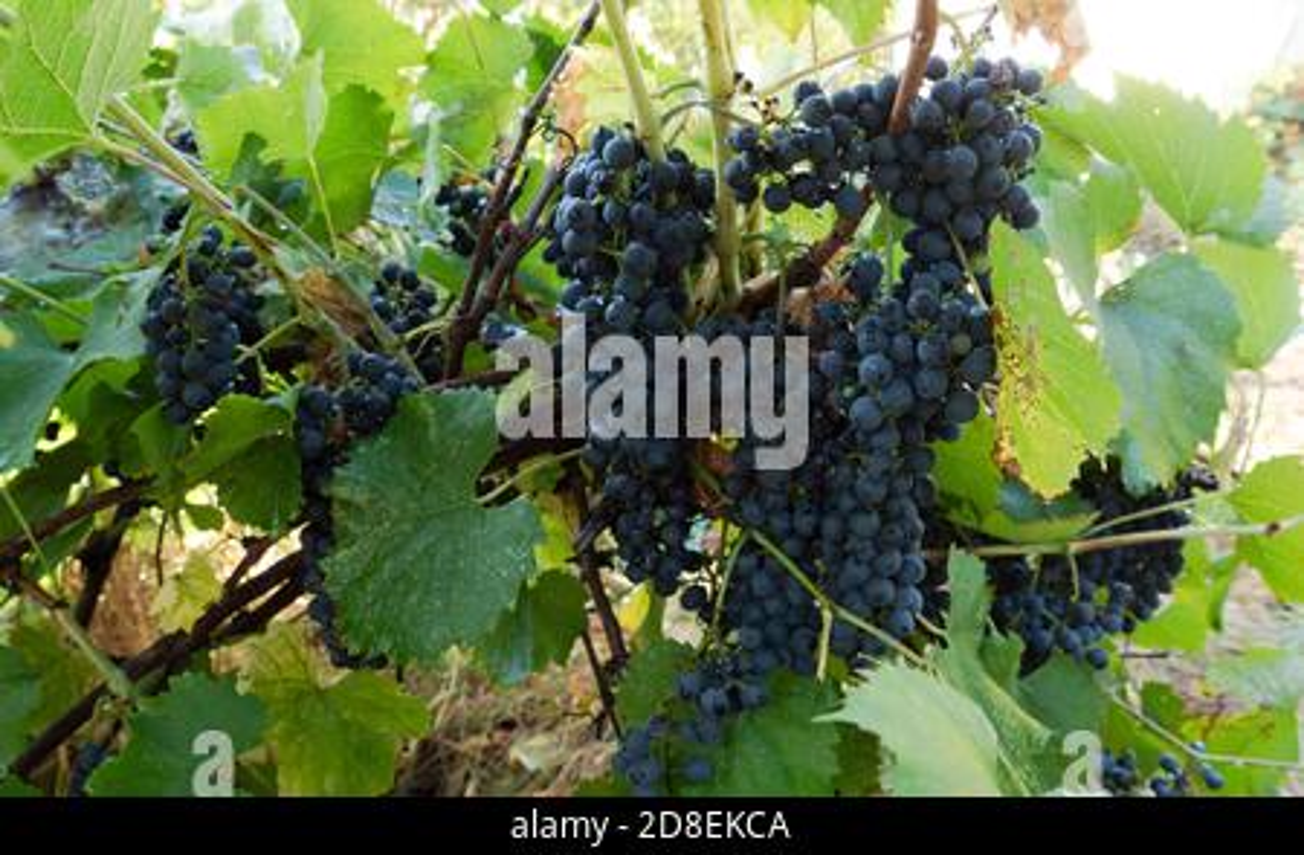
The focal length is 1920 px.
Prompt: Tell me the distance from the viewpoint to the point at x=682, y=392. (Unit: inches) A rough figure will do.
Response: 32 inches

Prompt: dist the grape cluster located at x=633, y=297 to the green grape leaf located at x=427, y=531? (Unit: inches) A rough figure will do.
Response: 6 inches

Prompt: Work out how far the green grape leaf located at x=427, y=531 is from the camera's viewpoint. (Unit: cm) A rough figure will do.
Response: 86 centimetres

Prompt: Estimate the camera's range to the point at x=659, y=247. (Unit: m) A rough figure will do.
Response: 0.79 metres

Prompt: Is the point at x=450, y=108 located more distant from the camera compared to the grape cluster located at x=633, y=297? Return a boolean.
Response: true

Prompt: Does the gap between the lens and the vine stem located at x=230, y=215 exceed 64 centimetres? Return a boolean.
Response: true

